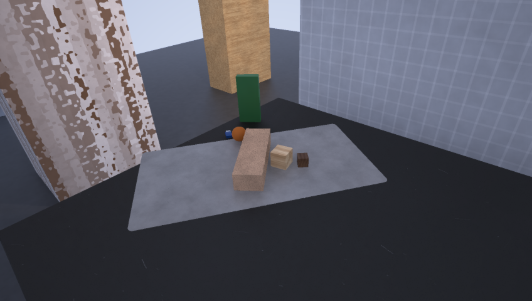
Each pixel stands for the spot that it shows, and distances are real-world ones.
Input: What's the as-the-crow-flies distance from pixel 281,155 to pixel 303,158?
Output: around 0.058 m
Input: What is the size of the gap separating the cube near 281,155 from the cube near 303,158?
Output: around 0.011 m
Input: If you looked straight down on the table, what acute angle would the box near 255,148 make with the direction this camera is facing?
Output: around 7 degrees
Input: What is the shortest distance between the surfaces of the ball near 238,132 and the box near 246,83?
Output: around 0.095 m
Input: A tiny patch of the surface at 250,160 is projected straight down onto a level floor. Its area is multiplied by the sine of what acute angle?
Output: around 90 degrees
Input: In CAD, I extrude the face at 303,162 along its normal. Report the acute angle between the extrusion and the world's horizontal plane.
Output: around 1 degree
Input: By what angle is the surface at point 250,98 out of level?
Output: around 90 degrees
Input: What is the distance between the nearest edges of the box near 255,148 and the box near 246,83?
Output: around 0.127 m
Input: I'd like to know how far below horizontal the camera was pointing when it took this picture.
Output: around 32 degrees
